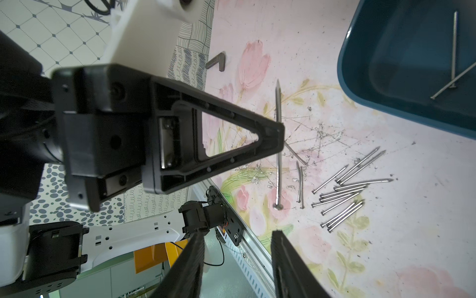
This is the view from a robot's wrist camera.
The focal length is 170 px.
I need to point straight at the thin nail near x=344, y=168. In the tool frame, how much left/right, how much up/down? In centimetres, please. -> 16.6 cm to the right, 5.6 cm down.
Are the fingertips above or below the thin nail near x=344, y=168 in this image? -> Below.
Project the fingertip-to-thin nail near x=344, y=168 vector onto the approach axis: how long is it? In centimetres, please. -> 15.4 cm.
